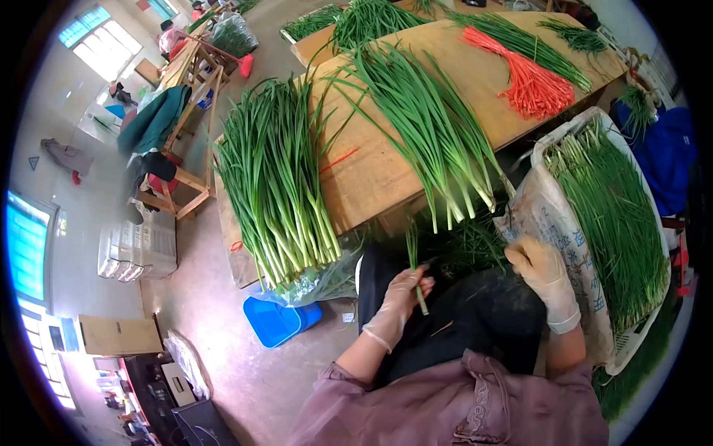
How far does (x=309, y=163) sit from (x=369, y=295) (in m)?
0.328

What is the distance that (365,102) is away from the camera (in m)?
0.444

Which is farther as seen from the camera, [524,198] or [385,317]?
[524,198]

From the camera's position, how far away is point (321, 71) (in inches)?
20.01

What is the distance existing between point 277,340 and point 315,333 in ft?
0.575

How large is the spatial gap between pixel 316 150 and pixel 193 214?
1420mm

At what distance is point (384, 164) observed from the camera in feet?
1.302

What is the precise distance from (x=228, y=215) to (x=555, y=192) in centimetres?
71.6

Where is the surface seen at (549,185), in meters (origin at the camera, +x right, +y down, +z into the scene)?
(0.396, -0.063, 0.342)

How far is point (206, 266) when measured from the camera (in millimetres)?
1175

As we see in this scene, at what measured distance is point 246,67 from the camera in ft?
5.148

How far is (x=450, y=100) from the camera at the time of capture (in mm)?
381

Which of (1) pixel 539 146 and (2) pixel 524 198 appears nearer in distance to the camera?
(1) pixel 539 146

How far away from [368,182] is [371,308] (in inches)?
11.43

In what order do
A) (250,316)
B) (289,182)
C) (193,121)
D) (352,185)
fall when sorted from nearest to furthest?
(289,182)
(352,185)
(250,316)
(193,121)

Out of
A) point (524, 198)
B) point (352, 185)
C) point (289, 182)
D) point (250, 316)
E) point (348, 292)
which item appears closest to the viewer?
point (289, 182)

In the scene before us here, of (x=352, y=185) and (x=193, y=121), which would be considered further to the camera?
(x=193, y=121)

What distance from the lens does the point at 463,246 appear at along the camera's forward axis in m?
0.735

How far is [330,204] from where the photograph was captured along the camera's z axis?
15.99 inches

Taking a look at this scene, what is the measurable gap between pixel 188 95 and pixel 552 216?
1584 mm

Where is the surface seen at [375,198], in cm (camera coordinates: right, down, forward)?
(3.2, -3.1, 38.4)

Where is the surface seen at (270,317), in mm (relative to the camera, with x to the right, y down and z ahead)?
(-387, 451, 902)

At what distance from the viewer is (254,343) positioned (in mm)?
976
